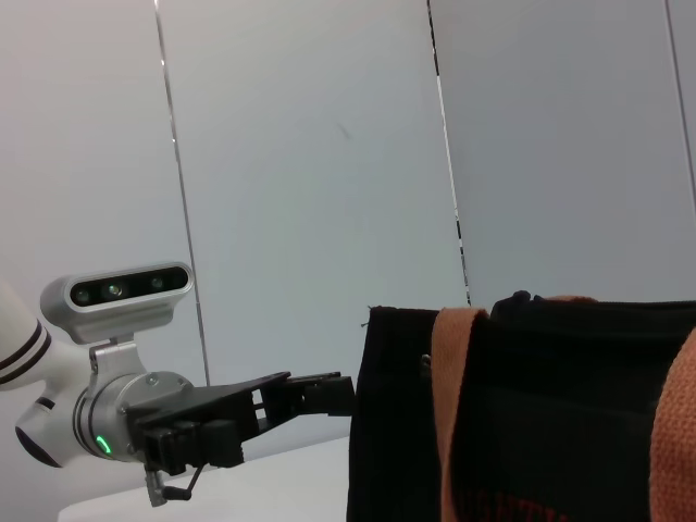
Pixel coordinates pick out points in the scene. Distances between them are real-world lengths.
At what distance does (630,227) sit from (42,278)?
671mm

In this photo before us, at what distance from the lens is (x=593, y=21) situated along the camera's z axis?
2.358 ft

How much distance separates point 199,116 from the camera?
85.2 centimetres

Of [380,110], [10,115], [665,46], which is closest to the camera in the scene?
[665,46]

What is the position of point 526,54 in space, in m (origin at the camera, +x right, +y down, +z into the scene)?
(0.210, -0.255, 0.814)

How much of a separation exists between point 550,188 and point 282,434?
0.48 m

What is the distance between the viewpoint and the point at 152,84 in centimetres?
83.2

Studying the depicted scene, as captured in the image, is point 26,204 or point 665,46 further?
point 26,204

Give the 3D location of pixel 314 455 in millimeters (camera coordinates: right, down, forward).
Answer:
(-53, 251, 861)

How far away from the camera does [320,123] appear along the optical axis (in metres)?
0.91

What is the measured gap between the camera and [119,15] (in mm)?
821

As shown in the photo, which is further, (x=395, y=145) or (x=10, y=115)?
(x=395, y=145)

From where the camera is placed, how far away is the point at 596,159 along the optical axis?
742mm

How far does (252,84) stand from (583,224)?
45.8 centimetres

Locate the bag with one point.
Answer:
[545, 424]

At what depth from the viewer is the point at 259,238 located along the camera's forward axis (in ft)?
2.87

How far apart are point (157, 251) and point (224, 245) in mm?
84

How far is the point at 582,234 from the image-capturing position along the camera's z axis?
2.550ft
